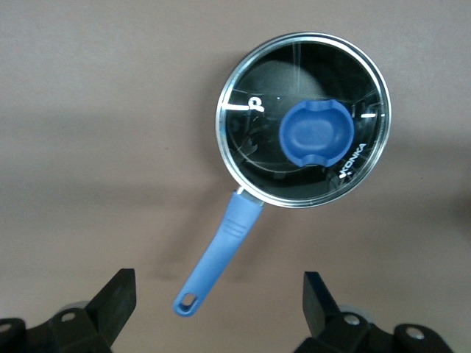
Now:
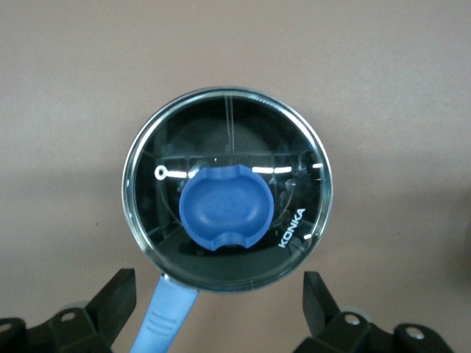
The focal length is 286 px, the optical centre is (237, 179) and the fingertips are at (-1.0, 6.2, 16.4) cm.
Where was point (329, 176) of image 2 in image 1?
[388, 119]
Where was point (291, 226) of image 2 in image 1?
[352, 156]
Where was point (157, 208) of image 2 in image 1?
[243, 133]
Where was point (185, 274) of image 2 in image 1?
[257, 190]
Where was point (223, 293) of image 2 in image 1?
[286, 207]
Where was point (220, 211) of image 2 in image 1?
[309, 136]
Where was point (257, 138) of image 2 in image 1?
[316, 84]
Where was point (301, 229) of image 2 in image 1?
[359, 161]
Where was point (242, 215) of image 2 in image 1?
[326, 141]
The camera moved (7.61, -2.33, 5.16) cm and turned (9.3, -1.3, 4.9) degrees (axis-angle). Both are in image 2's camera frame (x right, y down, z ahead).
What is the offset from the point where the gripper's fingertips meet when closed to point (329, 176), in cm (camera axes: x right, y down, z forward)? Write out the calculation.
Same point in image 1: (388, 119)
Lens distortion: small
With the camera's turn undone = (388, 119) rotated by (-9.3, 1.3, -4.9) degrees = (389, 153)
Shift in x = 389 − 329 = 60 px
Pixels from centre = 389 − 237 = 152 px
Depth = (focal length × move right − pixels from centre × move ahead) / shift = (286 × 7.61 − 152 × 5.16) / 60 = (2176.46 − 784.32) / 60 = 1392.14 / 60 = 23.2 cm
Right of the camera = (x − centre x) × depth / focal length = (329 − 237) × 23.2 / 286 = 7.5 cm
Down from the camera = (y − centre y) × depth / focal length = (176 − 179) × 23.2 / 286 = -0.2 cm
From the fingertips = (right, down, depth) − fingertips = (7.5, -0.2, 23.2) − (-1.0, 6.2, 16.4) = (8.5, -6.4, 6.8) cm
Is that point where the fingertips would close? no
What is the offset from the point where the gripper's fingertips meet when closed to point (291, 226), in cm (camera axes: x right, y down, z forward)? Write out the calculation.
Same point in image 1: (352, 156)
Lens distortion: small
With the camera's turn undone = (352, 156) rotated by (-9.3, 1.3, -4.9) degrees = (359, 192)
Shift in x = 359 − 291 = 68 px
Pixels from centre = 359 − 237 = 122 px
Depth = (focal length × move right − pixels from centre × move ahead) / shift = (286 × 7.61 − 122 × 5.16) / 68 = (2176.46 − 629.52) / 68 = 1546.94 / 68 = 22.7 cm
Right of the camera = (x − centre x) × depth / focal length = (291 − 237) × 22.7 / 286 = 4.3 cm
Down from the camera = (y − centre y) × depth / focal length = (226 − 179) × 22.7 / 286 = 3.7 cm
From the fingertips = (right, down, depth) − fingertips = (4.3, 3.7, 22.7) − (-1.0, 6.2, 16.4) = (5.3, -2.5, 6.3) cm
Is that point where the fingertips would close? no
